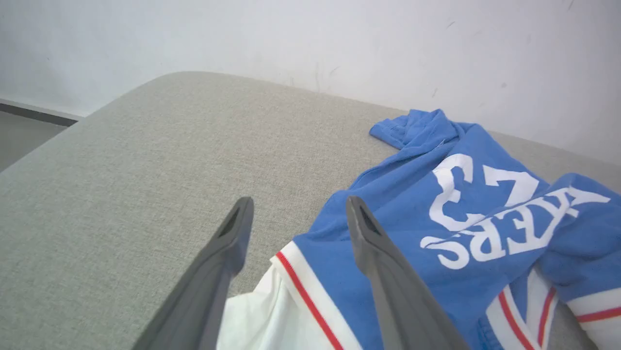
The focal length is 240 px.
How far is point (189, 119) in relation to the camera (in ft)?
0.990

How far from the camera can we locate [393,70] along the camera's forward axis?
0.502 metres

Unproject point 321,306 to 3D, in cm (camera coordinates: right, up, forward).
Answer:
(0.8, -8.8, 15.1)

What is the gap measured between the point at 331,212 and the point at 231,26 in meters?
0.503

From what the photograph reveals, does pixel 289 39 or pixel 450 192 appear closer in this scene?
pixel 450 192

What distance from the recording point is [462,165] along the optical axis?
0.754 feet

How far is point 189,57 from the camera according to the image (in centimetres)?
57.5

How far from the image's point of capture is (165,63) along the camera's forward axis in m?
0.597

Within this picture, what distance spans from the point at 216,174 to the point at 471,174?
25.2 centimetres

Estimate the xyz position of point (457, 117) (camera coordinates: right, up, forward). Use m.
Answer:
(0.340, 0.118, 0.536)

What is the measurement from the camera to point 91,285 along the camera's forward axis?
6.01 inches

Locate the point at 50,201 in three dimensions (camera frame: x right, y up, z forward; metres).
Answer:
(-0.221, -0.028, 0.194)

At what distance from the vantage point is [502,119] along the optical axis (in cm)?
51.8

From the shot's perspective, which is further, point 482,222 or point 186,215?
point 186,215

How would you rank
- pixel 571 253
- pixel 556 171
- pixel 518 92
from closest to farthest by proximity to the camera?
pixel 571 253 → pixel 556 171 → pixel 518 92

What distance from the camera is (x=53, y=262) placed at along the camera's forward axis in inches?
6.32

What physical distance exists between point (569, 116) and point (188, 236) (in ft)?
2.413

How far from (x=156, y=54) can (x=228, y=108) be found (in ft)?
1.380

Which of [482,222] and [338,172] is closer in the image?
[482,222]

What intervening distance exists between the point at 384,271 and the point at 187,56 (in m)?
0.671

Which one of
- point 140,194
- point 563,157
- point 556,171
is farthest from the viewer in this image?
point 563,157

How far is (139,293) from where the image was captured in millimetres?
152

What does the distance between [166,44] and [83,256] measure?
22.37 inches
